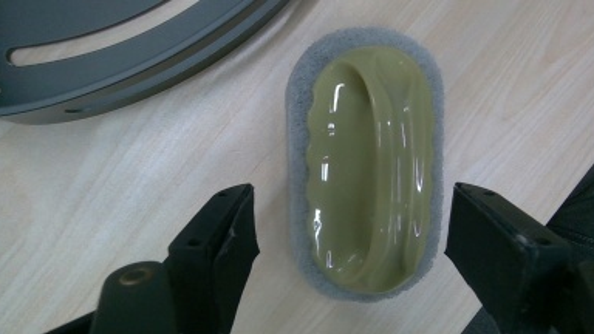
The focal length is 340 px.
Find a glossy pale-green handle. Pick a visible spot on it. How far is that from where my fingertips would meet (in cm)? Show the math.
Where the fingertips would meet: at (349, 208), depth ~ 11.4 cm
Glossy pale-green handle: at (372, 112), depth ~ 14.3 cm
Ahead = object depth - fingertip depth = 14.3 - 11.4 = 2.9 cm
Right of the fingertips ~ 1.2 cm
Down from the fingertips ~ -3.9 cm
Total distance = sqrt(ahead**2 + right**2 + down**2) = sqrt(2.9**2 + 1.2**2 + (-3.9)**2) = 5.0 cm
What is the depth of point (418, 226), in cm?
14.5
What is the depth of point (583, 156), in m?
0.215
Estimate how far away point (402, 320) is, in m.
0.205
